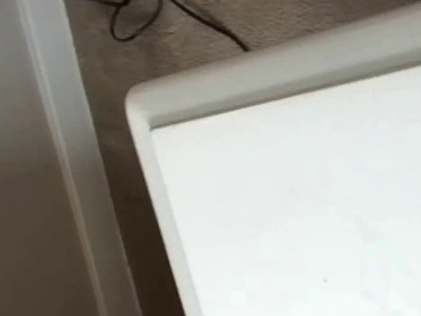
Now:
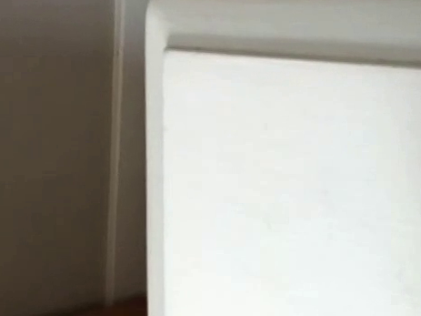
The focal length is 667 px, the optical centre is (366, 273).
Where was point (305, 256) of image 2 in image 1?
[295, 238]
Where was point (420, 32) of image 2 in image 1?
[325, 64]
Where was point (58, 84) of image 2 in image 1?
[19, 205]
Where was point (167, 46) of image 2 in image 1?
[151, 127]
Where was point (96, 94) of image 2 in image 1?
[56, 203]
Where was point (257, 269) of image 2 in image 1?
[264, 260]
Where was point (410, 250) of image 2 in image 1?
[364, 207]
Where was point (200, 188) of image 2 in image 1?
[206, 219]
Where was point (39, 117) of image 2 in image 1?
[11, 240]
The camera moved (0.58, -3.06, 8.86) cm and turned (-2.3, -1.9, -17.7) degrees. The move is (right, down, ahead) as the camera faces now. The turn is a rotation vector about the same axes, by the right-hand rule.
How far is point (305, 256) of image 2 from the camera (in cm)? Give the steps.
Same point in image 1: (295, 238)
Lens distortion: small
Without the rotation = (295, 238) rotated by (2.3, 1.9, 17.7) degrees = (335, 195)
Shift in y = 195 - 256 = -61 px
Pixels from centre = 195 - 273 = -78 px
Depth = (focal length × move down - pixels from centre × move ahead) / shift = (667 × (-3.06) - (-78) × 8.86) / (-61) = (-2041.02 - (-691.08)) / (-61) = -1349.94 / (-61) = 22.1 cm
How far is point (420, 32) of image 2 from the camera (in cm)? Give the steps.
Same point in image 1: (325, 64)
Lens distortion: small
Without the rotation = (325, 64) rotated by (2.3, 1.9, 17.7) degrees = (417, 35)
Shift in x = 417 - 420 = -3 px, too small to triangulate
Depth by eye ≈ 18.8 cm
